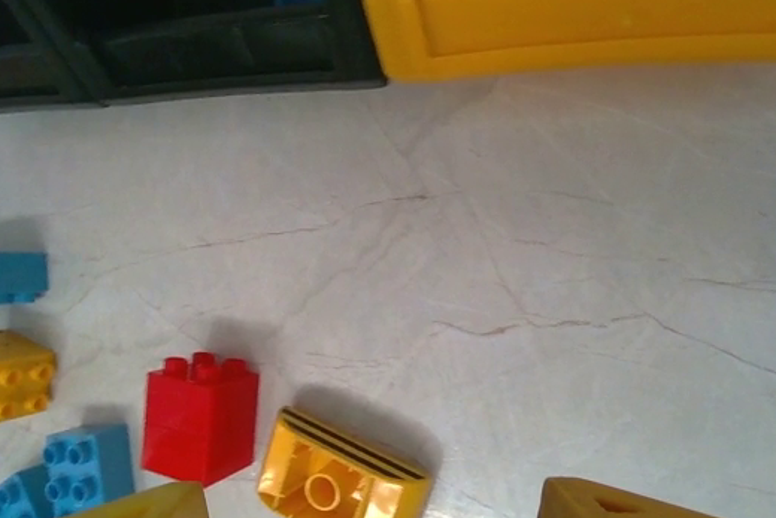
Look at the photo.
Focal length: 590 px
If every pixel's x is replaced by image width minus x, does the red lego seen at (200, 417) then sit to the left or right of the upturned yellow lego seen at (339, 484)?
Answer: right
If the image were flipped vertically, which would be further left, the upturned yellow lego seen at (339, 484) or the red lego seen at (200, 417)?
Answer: the red lego
